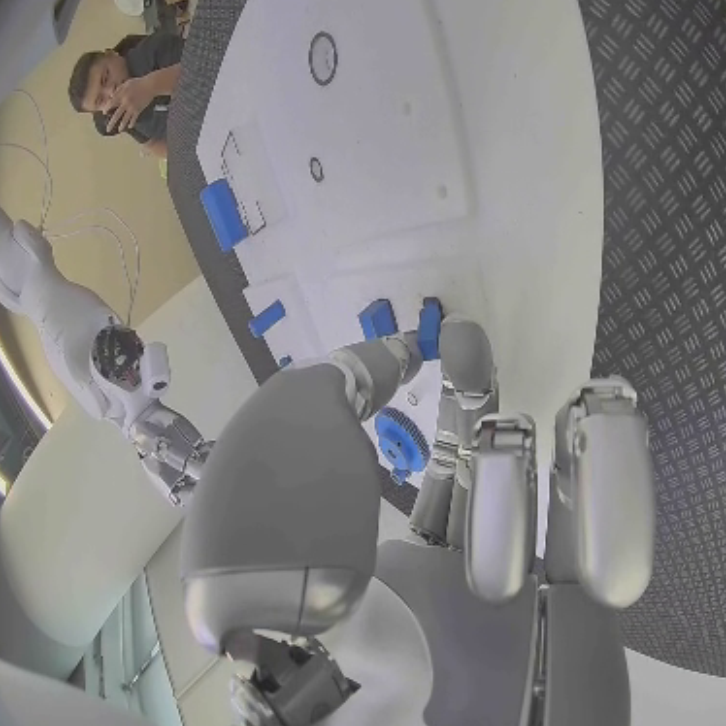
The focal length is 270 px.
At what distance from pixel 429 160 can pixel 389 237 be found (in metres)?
0.04

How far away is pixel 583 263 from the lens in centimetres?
7.6

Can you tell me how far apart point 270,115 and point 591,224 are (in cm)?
19.6

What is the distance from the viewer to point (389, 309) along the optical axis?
0.15m

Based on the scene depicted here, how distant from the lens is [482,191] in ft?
0.30

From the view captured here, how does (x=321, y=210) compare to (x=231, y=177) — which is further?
(x=231, y=177)

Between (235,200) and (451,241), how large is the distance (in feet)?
0.80

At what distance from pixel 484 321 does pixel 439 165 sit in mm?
61

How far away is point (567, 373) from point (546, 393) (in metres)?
0.02

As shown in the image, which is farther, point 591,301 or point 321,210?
point 321,210

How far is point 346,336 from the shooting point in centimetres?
21.8

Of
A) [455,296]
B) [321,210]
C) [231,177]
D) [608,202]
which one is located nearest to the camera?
[608,202]

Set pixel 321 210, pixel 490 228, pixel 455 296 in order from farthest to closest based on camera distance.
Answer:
pixel 321 210 > pixel 455 296 > pixel 490 228

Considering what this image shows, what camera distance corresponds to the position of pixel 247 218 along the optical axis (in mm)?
218

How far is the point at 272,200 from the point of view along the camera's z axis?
0.19 m

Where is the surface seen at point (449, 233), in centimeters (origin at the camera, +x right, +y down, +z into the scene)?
(3.8, -4.8, 11.1)

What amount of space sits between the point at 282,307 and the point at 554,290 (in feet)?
0.78

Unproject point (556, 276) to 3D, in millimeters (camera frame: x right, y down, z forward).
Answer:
(76, -30, 86)

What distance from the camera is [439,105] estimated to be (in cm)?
8.3

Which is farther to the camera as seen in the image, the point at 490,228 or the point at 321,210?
the point at 321,210

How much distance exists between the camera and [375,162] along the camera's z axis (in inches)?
4.57

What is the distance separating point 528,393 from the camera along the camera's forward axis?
11.9 cm

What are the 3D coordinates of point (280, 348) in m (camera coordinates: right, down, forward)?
(-0.106, -0.016, 0.333)
